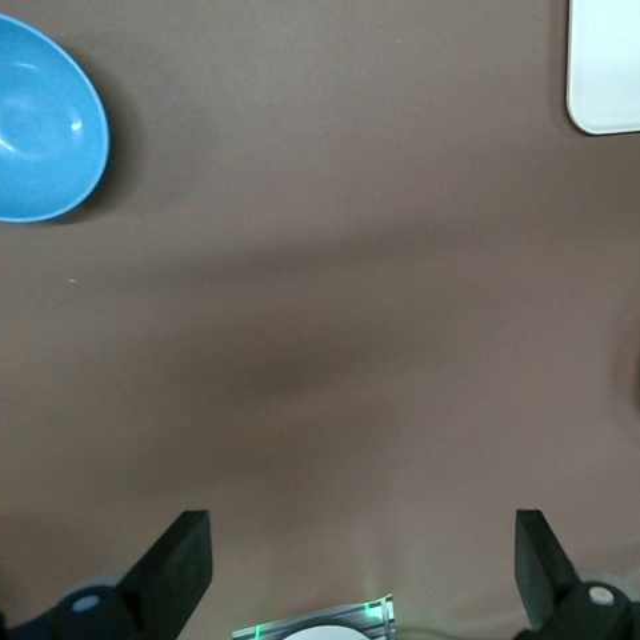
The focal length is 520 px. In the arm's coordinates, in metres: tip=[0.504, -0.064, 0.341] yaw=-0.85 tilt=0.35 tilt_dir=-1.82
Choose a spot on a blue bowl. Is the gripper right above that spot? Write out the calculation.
Blue bowl: pixel (36, 116)
Going straight down, the gripper lands at: (308, 260)
Gap right in the image ≈ -0.192 m
Gap up in the image ≈ 0.129 m
Image right, in the arm's axes = (cos(yaw), sin(yaw)) = (cos(-0.85), sin(-0.85)) = (0.660, -0.751)
Image up, in the arm's axes = (-sin(yaw), cos(yaw)) = (0.751, 0.660)
Move = gap right · image right + gap up · image up = -0.192 · (0.660, -0.751) + 0.129 · (0.751, 0.660) = (-0.030, 0.229) m
New position = tip + move = (0.504, -0.064) + (-0.030, 0.229) = (0.474, 0.165) m
Length of the move = √((-0.030)² + 0.229²) = 0.231 m
Lined up (within 0.02 m)? 0.231 ≥ 0.02, so no
